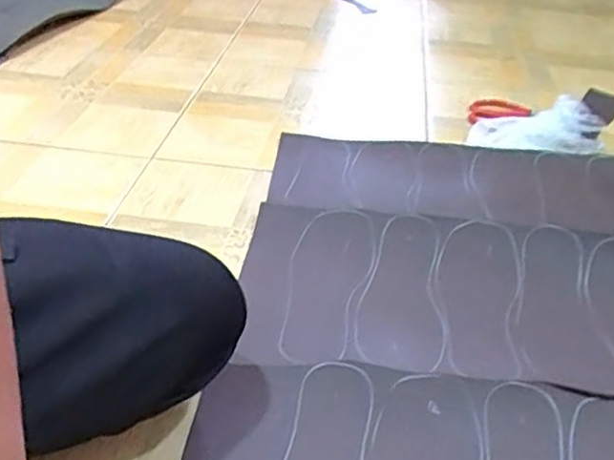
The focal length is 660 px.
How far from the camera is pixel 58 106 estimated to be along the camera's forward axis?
1126mm

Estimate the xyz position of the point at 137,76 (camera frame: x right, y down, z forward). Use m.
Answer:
(-0.318, -0.288, 1.247)

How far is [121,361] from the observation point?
0.480m

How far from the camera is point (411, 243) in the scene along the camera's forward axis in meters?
0.785

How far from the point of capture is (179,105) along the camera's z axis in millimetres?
1127

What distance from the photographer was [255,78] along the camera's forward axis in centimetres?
122.4

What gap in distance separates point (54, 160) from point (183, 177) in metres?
0.207

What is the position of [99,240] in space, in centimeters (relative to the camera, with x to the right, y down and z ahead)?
(-16.1, 0.8, 51.6)

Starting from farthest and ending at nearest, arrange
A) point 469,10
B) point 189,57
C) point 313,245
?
1. point 469,10
2. point 189,57
3. point 313,245

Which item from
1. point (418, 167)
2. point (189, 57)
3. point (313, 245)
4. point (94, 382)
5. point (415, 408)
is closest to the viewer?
point (94, 382)

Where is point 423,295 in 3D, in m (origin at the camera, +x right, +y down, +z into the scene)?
(0.127, 0.071, 0.727)

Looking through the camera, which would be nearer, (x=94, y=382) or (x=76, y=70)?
(x=94, y=382)

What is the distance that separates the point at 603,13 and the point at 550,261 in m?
0.995

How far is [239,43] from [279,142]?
0.467 m

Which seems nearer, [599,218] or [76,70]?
[599,218]

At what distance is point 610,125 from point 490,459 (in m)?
0.686

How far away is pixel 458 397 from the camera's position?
0.587 meters

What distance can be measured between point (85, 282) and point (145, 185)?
0.433m

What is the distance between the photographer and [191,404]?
58.0 cm

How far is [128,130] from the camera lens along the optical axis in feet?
3.475

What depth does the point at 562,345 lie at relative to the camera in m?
0.660

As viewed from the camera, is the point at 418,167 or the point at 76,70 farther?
the point at 76,70

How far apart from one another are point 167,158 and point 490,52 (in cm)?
72.7
